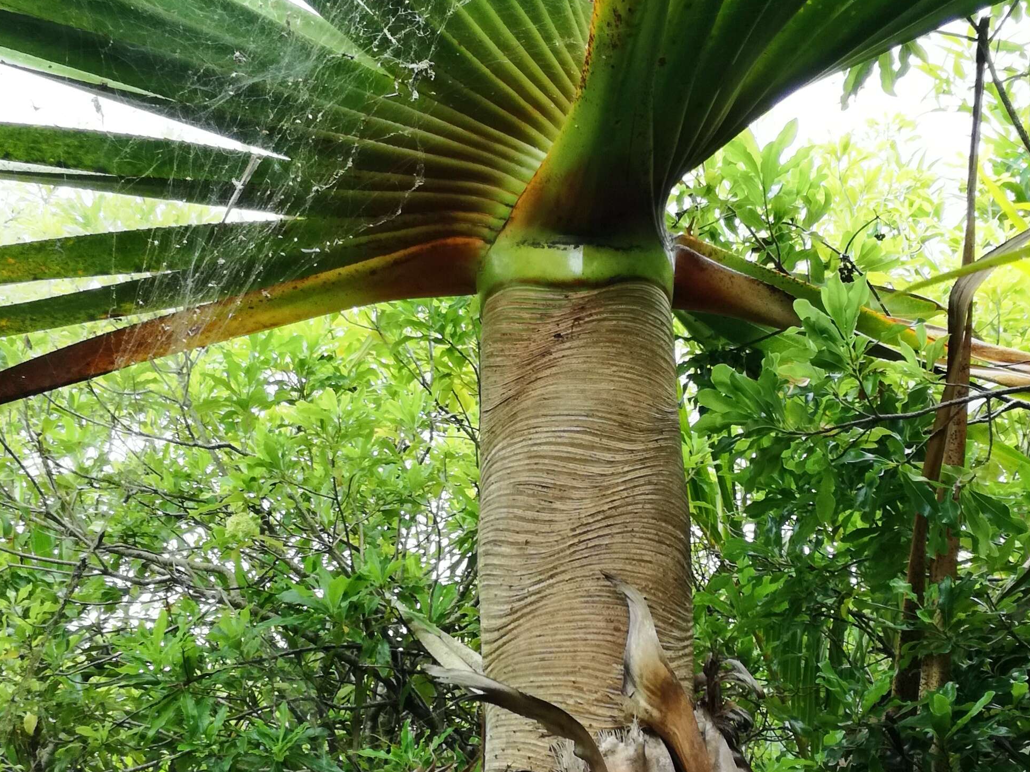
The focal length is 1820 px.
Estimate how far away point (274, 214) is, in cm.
161.7
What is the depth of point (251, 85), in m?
1.61
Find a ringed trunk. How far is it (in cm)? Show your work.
Position in the image: (575, 502)
Edge pixels: (547, 769), (588, 292)
Apparent span = √((588 − 547)² + (769 − 292)²) = 479 px
Physical span ≈ 39.4 cm
Distance = focal length × physical span / apparent span = 1820 × 39.4 / 479 = 149.7 cm
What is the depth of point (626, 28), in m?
1.37
